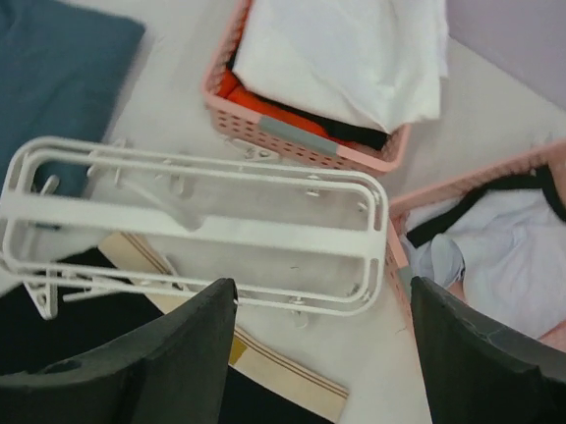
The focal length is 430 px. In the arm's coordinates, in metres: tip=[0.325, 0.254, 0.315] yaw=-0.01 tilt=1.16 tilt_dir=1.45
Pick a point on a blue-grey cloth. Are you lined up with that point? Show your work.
Blue-grey cloth: pixel (23, 61)
Where the gripper would land if lowered vertically: (249, 328)
Gap right in the image ≈ -0.238 m
Gap up in the image ≈ 0.257 m
Image right, in the arm's axes = (cos(yaw), sin(yaw)) = (cos(-0.01), sin(-0.01)) = (1.000, -0.010)
Image up, in the arm's axes = (-sin(yaw), cos(yaw)) = (0.010, 1.000)
Move = gap right × image right + gap up × image up = -0.238 × (1.000, -0.010) + 0.257 × (0.010, 1.000) = (-0.235, 0.259) m
New position = tip + move = (0.325, 0.254) + (-0.235, 0.259) = (0.090, 0.513) m
Length of the move = √((-0.235)² + 0.259²) = 0.350 m
Lined up (within 0.02 m)? 0.350 ≥ 0.02, so no
